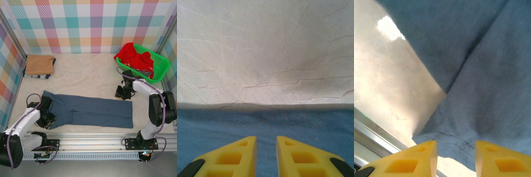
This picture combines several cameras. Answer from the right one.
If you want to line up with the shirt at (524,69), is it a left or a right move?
Right, I think.
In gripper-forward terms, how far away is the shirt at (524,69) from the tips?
The shirt at (524,69): 16 millimeters.
